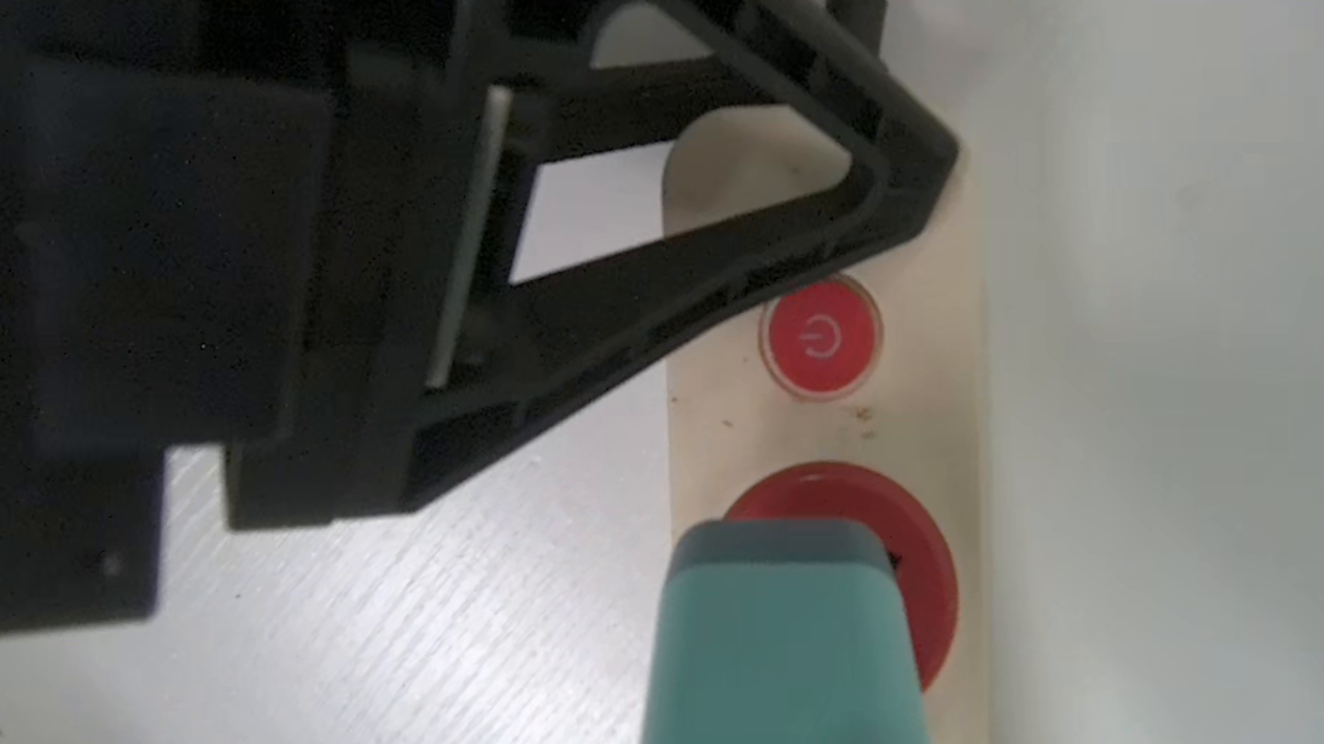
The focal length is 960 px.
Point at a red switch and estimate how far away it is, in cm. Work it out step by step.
Location: (821, 332)
Endpoints: (768, 363), (879, 319)
Size in pixels = sqrt((879 - 768)^2 + (363 - 319)^2) = 119 px
Physical size: about 1.8 cm
Depth = focal length * physical size / size in pixels = 960 * 1.8 / 119 = 14.5 cm
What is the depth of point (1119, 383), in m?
0.162
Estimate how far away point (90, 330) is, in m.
0.076
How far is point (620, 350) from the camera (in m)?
0.119
